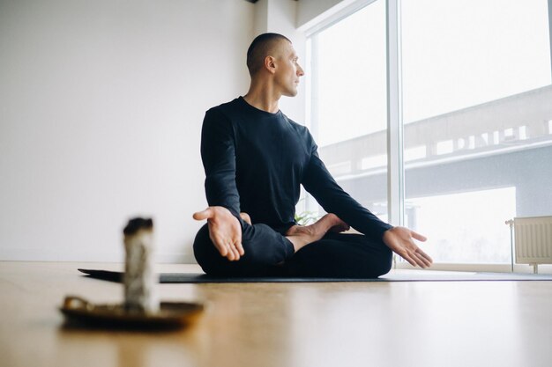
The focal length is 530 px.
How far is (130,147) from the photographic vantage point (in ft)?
18.0

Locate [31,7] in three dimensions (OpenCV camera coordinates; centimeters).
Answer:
(-240, -173, 516)

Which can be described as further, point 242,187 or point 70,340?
point 242,187

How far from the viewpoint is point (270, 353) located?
488mm

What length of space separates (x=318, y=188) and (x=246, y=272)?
597mm

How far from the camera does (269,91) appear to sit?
2297mm

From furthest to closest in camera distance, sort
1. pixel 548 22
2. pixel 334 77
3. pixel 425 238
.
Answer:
pixel 334 77 → pixel 548 22 → pixel 425 238

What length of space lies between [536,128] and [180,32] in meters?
3.88

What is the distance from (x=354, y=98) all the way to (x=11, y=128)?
3432 mm

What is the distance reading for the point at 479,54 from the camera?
4445 mm

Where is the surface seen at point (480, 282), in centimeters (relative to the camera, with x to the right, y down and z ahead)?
(83, 40, 213)

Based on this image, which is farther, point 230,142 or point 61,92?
point 61,92

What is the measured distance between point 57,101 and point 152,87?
1.00 metres

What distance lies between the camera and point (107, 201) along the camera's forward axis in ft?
17.3

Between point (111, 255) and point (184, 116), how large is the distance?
173 cm

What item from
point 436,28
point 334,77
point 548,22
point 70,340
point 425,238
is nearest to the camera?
point 70,340

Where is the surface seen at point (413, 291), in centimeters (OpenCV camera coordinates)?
(39, 31, 148)

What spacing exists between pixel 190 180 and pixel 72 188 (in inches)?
49.1

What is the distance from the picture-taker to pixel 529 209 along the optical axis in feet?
13.2

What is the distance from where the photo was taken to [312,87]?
6.41 meters

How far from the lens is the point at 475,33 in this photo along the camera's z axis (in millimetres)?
4488

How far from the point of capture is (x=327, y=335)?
0.61 metres
